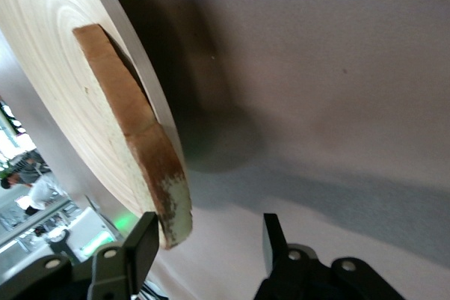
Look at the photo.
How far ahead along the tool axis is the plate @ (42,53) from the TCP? ~16.7 centimetres.
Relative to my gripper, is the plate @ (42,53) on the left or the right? Left.
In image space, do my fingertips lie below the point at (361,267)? No.
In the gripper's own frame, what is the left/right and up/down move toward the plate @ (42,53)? 19.5 centimetres to the left and 11.6 centimetres up.
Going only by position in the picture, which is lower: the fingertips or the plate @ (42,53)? The fingertips.
